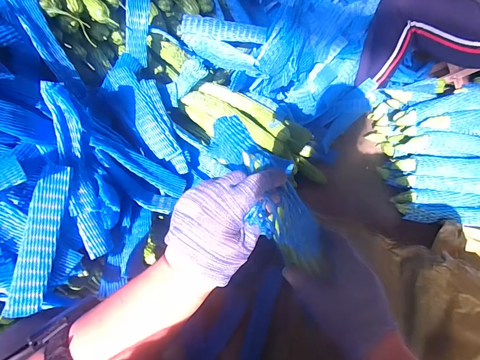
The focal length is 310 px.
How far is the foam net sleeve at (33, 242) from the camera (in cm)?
51.2
